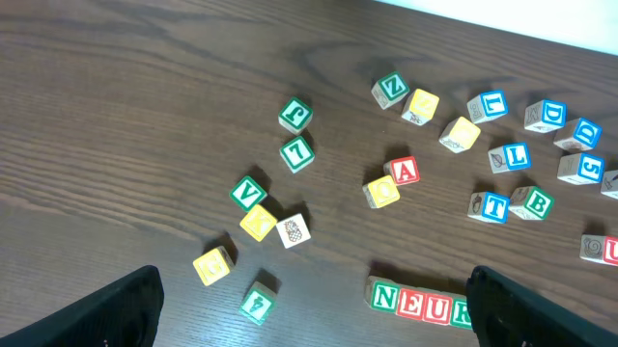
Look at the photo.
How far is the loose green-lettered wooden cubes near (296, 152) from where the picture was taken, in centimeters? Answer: 35.6 cm
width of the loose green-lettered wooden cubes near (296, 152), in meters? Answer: 0.033 m
